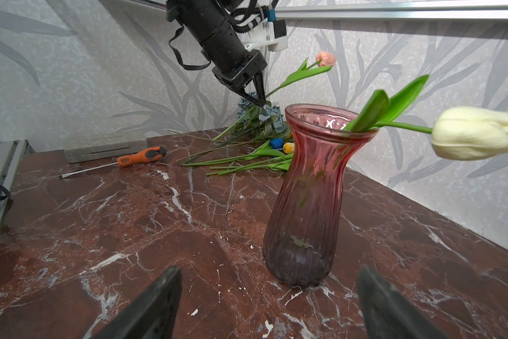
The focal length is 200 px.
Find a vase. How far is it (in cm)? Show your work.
Pixel: (300, 241)
Edge pixels: (303, 286), (333, 107)
Size in pixels = √((333 − 303)² + (286 − 107)²) = 181 px
Physical size ≈ 22.1 cm
Distance = focal length × physical size ÷ size in pixels = 200 × 22.1 ÷ 181 = 24.4 cm
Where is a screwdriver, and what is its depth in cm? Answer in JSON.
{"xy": [154, 153], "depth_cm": 50.1}
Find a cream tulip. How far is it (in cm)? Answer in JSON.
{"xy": [472, 131], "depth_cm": 13.1}
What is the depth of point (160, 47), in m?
0.63
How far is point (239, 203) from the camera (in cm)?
41.6
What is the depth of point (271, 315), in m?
0.25
